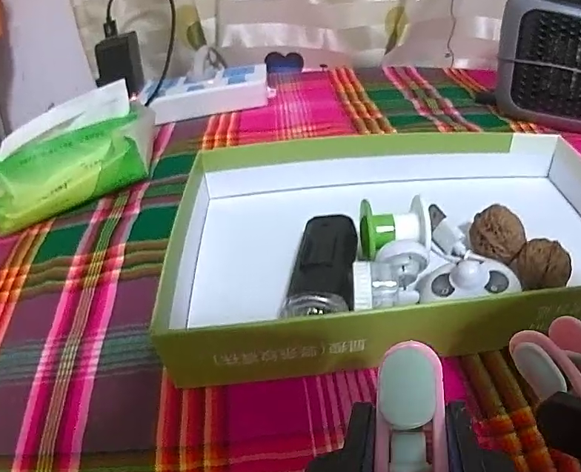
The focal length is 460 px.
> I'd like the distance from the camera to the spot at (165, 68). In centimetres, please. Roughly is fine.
42cm
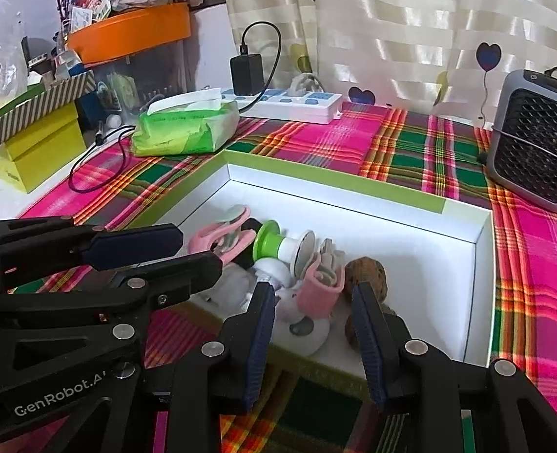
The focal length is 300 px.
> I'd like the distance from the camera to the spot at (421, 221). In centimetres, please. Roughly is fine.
21cm
